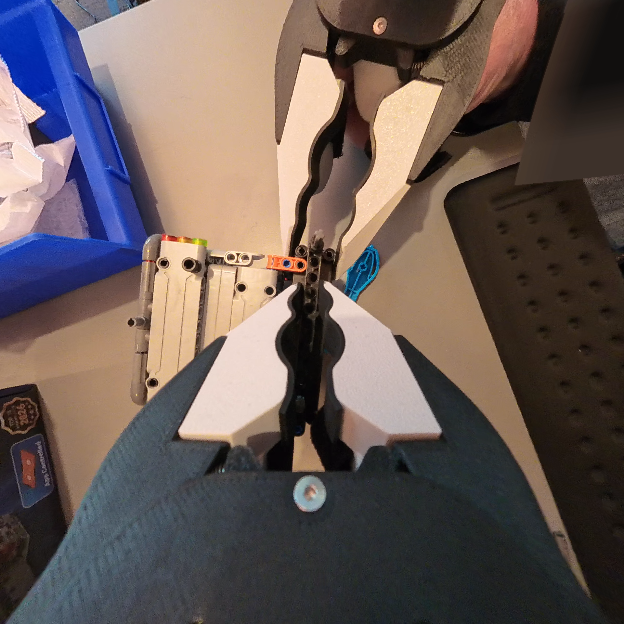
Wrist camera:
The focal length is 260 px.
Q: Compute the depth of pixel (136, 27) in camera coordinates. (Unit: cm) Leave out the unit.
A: 24.6
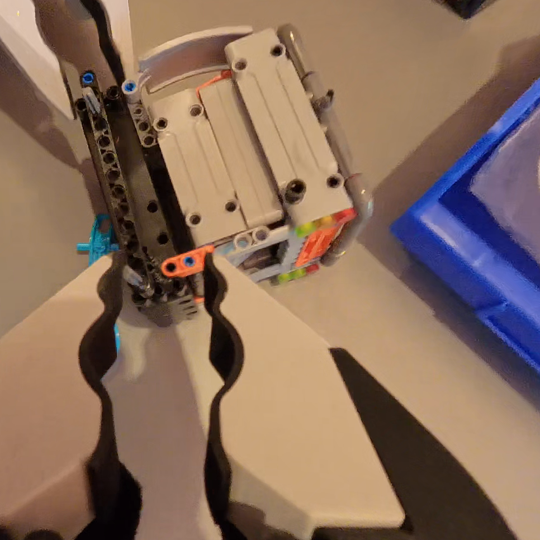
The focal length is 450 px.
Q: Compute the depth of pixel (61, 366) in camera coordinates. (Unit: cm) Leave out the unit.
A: 7.9
